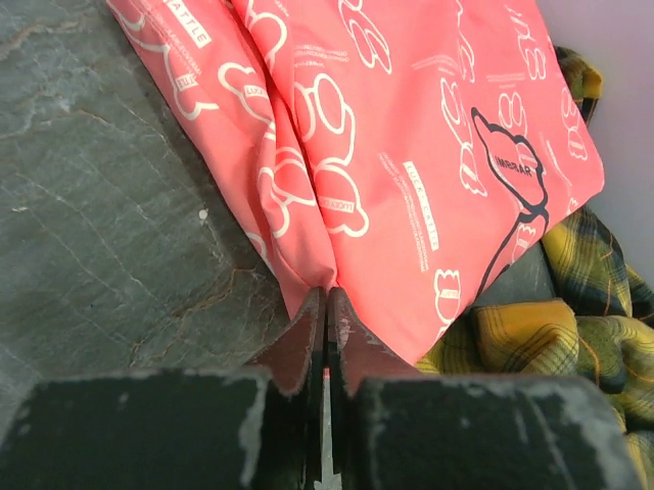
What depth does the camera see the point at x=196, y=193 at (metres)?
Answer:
0.16
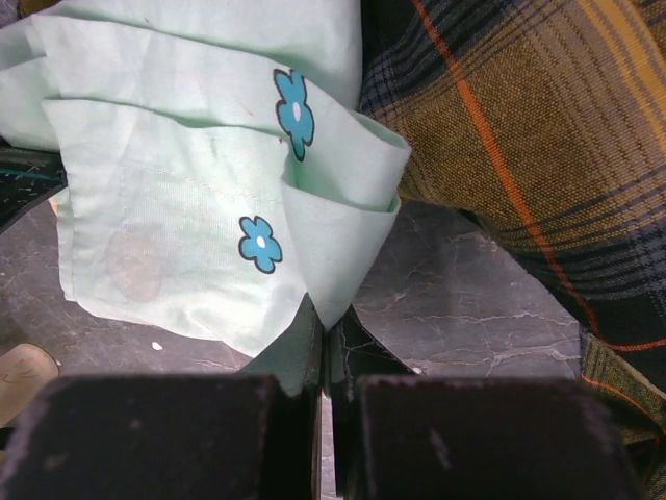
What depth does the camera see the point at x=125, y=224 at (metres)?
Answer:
0.19
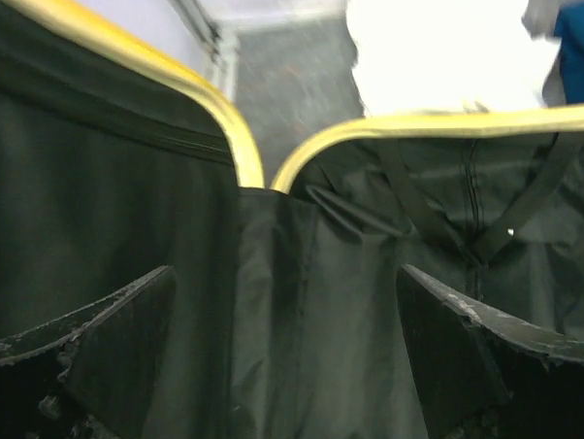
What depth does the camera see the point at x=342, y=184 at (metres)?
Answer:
0.45
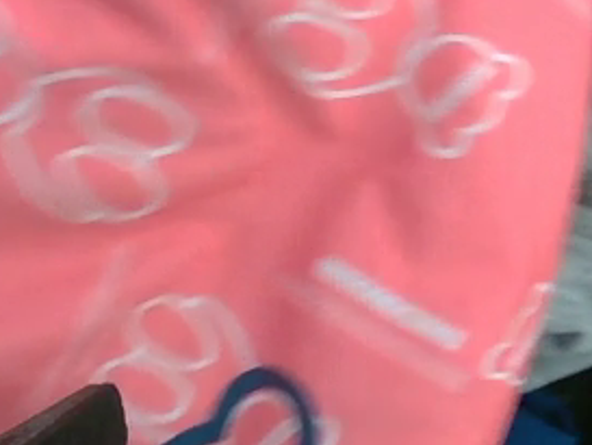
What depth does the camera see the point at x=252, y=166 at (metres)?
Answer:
0.23
